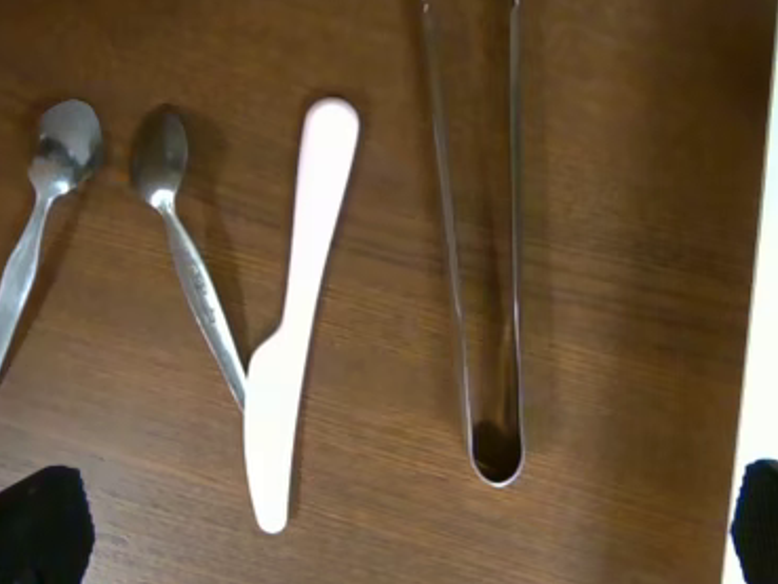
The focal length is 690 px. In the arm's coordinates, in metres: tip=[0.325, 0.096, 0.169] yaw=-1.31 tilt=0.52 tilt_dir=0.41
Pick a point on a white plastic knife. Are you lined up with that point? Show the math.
White plastic knife: pixel (296, 308)
Going straight down, the gripper lands at: (452, 369)
Error right in the picture ≈ -0.063 m
Error up in the picture ≈ 0.024 m
Picture right, in the arm's axes = (cos(yaw), sin(yaw)) = (cos(-1.31), sin(-1.31)) = (0.258, -0.966)
Picture up, in the arm's axes = (-sin(yaw), cos(yaw)) = (0.966, 0.258)
Move = error right × picture right + error up × picture up = -0.063 × (0.258, -0.966) + 0.024 × (0.966, 0.258) = (0.007, 0.067) m
Goal = tip + move = (0.325, 0.096) + (0.007, 0.067) = (0.332, 0.163) m
Distance to move = √(0.007² + 0.067²) = 0.067 m
Lined up (within 0.02 m)? 0.067 ≥ 0.02, so no
